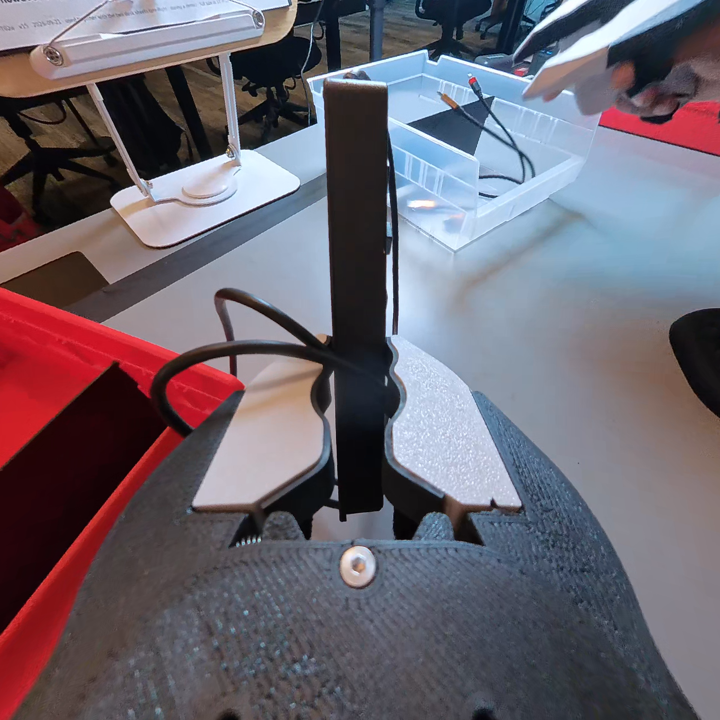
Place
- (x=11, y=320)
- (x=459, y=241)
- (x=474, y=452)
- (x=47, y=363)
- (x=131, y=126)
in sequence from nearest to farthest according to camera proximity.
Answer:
(x=474, y=452)
(x=11, y=320)
(x=47, y=363)
(x=459, y=241)
(x=131, y=126)

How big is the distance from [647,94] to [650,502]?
0.31 m

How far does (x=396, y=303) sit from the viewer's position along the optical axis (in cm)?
30.3

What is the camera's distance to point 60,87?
0.844ft

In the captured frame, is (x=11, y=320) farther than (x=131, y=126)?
No

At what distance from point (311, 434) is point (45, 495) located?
19.0cm

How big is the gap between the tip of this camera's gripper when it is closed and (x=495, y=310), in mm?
215

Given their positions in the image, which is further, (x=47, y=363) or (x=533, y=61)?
(x=533, y=61)

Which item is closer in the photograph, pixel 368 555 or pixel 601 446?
pixel 368 555

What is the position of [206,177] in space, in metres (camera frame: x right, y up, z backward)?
(-0.222, 0.262, -0.435)

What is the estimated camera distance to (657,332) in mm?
287

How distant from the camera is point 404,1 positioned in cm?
449.3

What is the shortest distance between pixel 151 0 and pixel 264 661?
0.46 m

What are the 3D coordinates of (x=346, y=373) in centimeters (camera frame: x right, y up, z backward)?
(-0.5, -0.5, -11.6)

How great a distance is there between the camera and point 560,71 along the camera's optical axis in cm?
23.1

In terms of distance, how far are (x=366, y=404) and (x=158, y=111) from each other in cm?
224.2

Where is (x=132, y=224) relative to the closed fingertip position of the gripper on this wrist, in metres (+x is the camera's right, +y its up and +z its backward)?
(-0.288, 0.162, -0.238)

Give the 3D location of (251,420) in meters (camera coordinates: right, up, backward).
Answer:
(-0.030, -0.017, -0.083)

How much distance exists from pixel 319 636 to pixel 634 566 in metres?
0.24

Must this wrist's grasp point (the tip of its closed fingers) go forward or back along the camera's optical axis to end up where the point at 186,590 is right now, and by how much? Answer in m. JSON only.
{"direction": "back", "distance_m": 0.098}

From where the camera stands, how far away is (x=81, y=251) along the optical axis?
0.36 metres

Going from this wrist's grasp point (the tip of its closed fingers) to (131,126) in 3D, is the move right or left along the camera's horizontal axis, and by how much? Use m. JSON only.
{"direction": "left", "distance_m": 1.106}

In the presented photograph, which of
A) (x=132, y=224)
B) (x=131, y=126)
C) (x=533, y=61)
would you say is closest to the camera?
(x=132, y=224)

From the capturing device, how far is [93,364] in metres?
0.21

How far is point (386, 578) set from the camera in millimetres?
49

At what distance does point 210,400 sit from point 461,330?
0.22 metres

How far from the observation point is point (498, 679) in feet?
0.13
